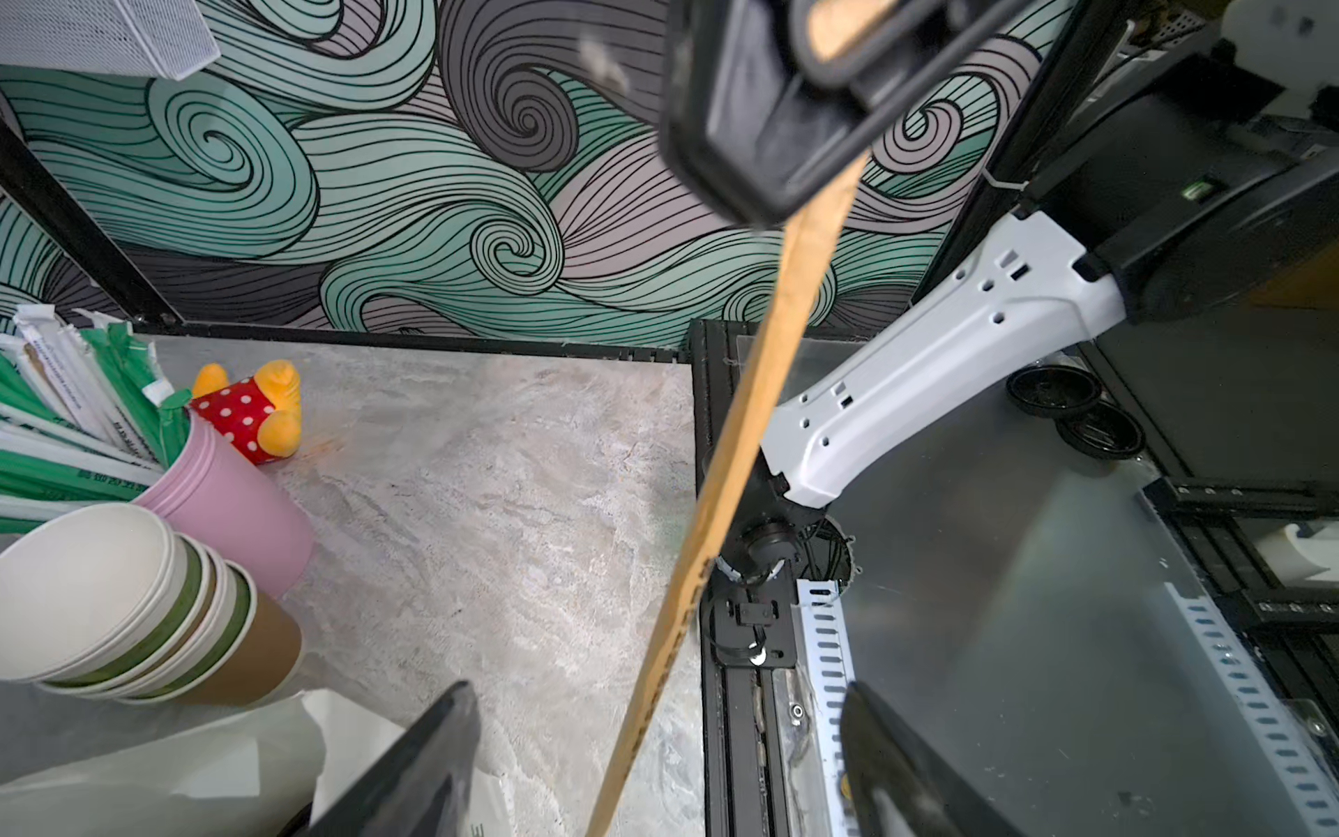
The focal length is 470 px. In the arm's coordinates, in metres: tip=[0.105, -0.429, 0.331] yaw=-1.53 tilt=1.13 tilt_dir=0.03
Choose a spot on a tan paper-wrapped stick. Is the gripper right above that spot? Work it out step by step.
Tan paper-wrapped stick: pixel (816, 224)
Going straight down, the gripper lands at: (647, 792)
Offset right in the picture ~ 0.020 m
Offset up in the picture ~ 0.037 m
Picture right, in the arm's axes = (cos(yaw), sin(yaw)) = (cos(-1.53), sin(-1.53)) = (0.041, -0.999)
Picture up, in the arm's axes = (-sin(yaw), cos(yaw)) = (0.999, 0.041)
Move = offset right * picture right + offset up * picture up = 0.020 * (0.041, -0.999) + 0.037 * (0.999, 0.041) = (0.038, -0.018) m
New position = tip + move = (0.105, -0.429) + (0.038, -0.018) = (0.143, -0.447) m
Distance to move = sqrt(0.038**2 + (-0.018)**2) = 0.042 m
Lined up (within 0.02 m)? 0.042 >= 0.02, so no
